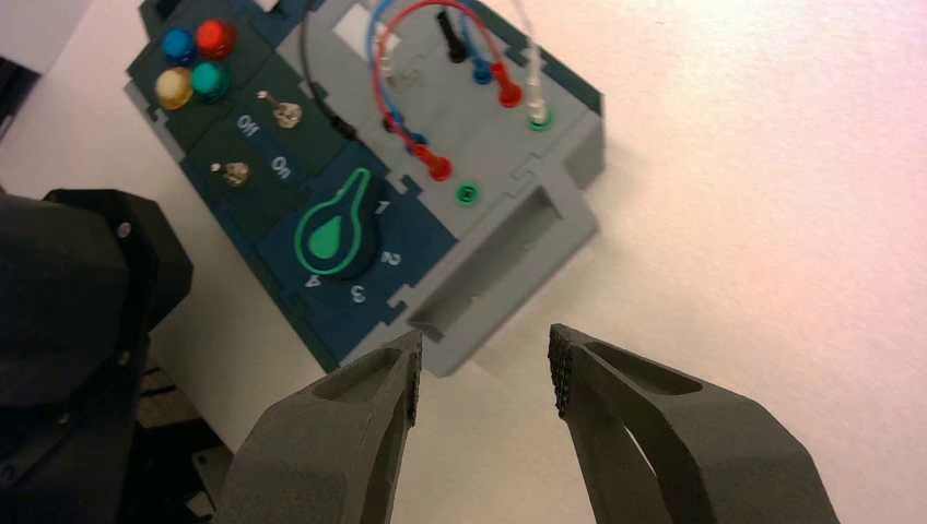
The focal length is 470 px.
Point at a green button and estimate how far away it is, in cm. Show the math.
Pixel: (210, 75)
Edge pixels: (210, 62), (210, 102)
Size in pixels = 102 - 62 = 40 px
Real size ~ 2.8 cm
Depth = focal length * real size / size in pixels = 470 * 2.8 / 40 = 32.9 cm
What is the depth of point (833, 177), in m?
0.295
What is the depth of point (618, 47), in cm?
35.3
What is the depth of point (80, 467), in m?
0.297
